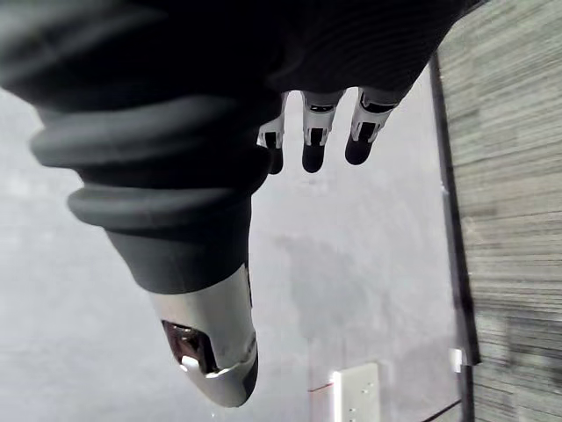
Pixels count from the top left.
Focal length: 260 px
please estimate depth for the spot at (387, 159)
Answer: That's 0.617 metres.
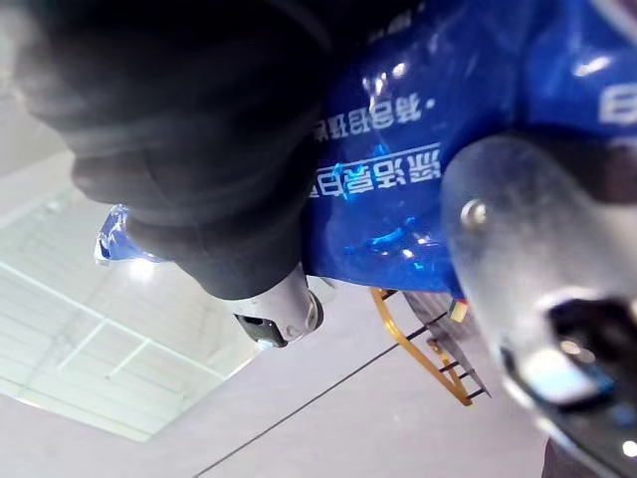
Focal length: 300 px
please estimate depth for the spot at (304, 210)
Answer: That's 0.087 metres.
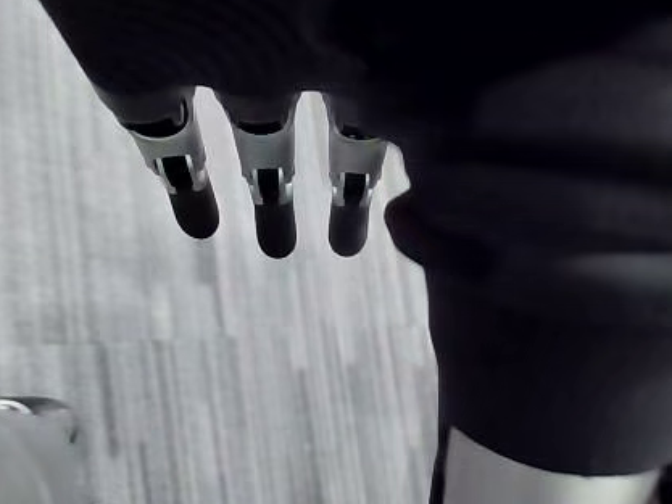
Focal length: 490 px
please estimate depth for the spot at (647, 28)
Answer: That's 0.047 metres.
